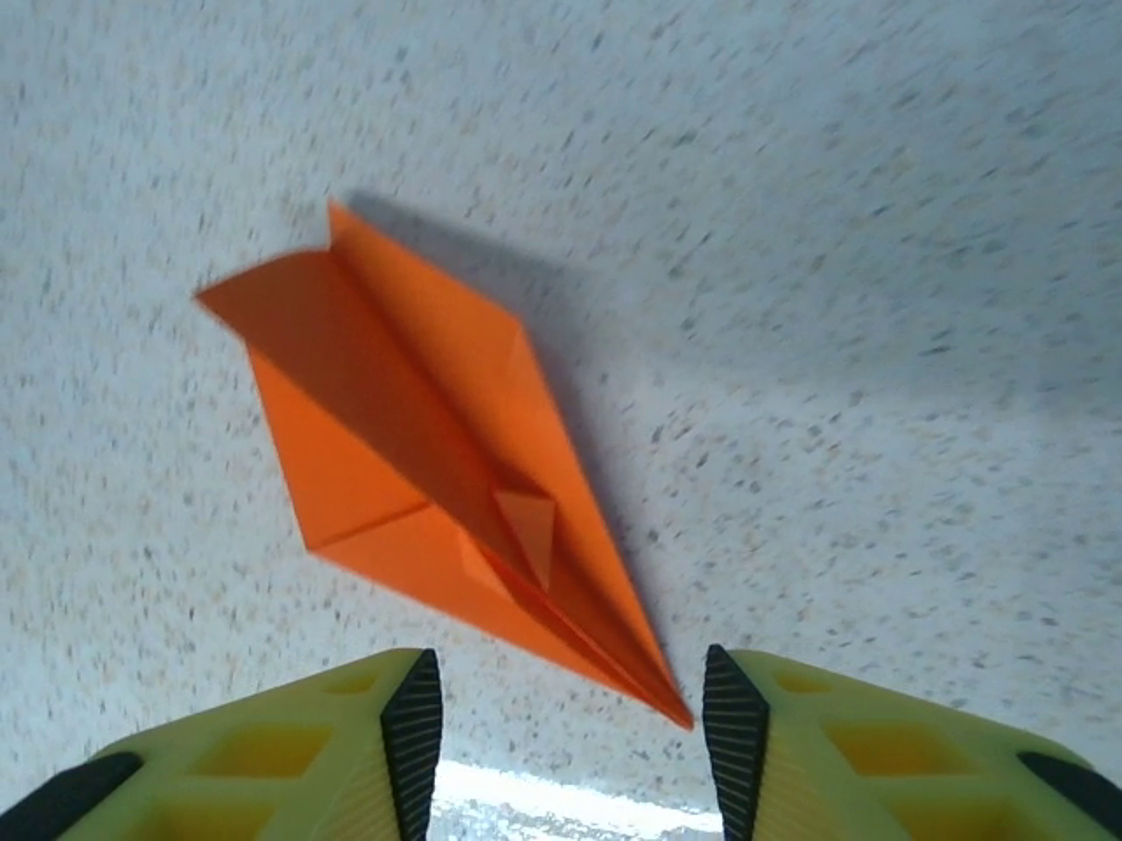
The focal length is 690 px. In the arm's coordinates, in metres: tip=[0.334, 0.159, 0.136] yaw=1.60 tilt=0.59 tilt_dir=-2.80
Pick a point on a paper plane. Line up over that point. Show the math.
Paper plane: at (423, 463)
Where the gripper would land: (653, 574)
Gap right in the picture ~ -0.063 m
Gap up in the picture ~ 0.035 m
Picture right, in the arm's axes = (cos(yaw), sin(yaw)) = (cos(1.60), sin(1.60)) = (-0.029, 1.000)
Picture up, in the arm's axes = (-sin(yaw), cos(yaw)) = (-1.000, -0.029)
Move = gap right * picture right + gap up * picture up = -0.063 * (-0.029, 1.000) + 0.035 * (-1.000, -0.029) = (-0.033, -0.064) m
Goal = tip + move = (0.334, 0.159) + (-0.033, -0.064) = (0.301, 0.095) m
Length of the move = sqrt((-0.033)**2 + (-0.064)**2) = 0.072 m
Already lined up (within 0.02 m)? 0.072 >= 0.02, so no
